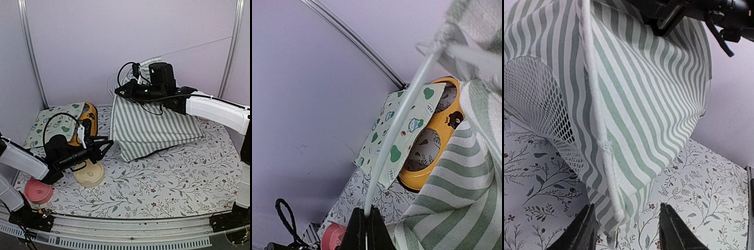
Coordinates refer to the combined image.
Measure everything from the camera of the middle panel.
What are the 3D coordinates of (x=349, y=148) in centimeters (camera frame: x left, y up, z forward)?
(11.2, -9.6, 70.7)

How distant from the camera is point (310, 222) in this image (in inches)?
25.70

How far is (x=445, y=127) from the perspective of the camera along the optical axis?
428mm

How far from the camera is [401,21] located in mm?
451

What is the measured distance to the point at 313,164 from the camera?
24.85 inches

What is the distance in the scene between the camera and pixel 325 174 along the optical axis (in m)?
0.665

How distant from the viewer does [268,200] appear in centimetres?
54.4

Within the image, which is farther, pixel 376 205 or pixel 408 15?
pixel 376 205

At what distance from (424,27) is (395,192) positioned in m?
0.466

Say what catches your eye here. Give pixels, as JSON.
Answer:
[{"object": "thin white pole", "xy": [391, 134]}]

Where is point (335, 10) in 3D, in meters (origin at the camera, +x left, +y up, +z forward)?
(0.141, 0.411, 0.531)

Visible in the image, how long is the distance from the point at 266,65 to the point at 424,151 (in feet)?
1.862

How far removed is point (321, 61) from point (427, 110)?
404mm

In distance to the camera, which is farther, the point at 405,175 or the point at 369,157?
the point at 369,157

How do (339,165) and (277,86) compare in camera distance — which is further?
(339,165)

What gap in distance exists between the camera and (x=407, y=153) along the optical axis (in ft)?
1.427

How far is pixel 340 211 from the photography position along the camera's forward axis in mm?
581

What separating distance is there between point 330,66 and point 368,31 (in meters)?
0.187
